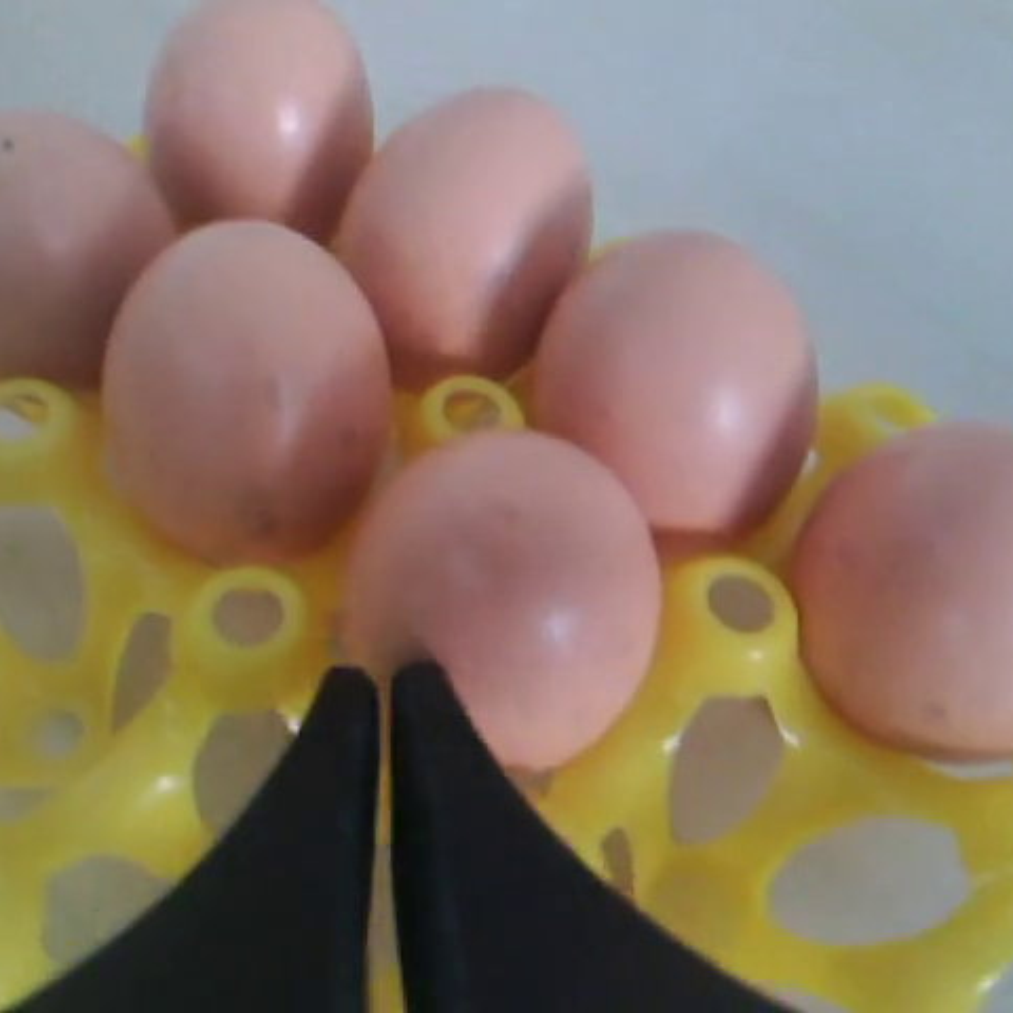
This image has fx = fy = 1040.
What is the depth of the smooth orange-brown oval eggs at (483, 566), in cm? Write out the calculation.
Real size ≈ 4.2 cm
Edges: (380, 495), (642, 676)
Size in pixels = √((642 - 380)² + (676 - 495)²) = 318 px
Depth = focal length × real size / size in pixels = 1040 × 4.2 / 318 = 13.7 cm
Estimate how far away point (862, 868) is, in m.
0.172
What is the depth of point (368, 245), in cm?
17.1
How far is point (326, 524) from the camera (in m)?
0.152
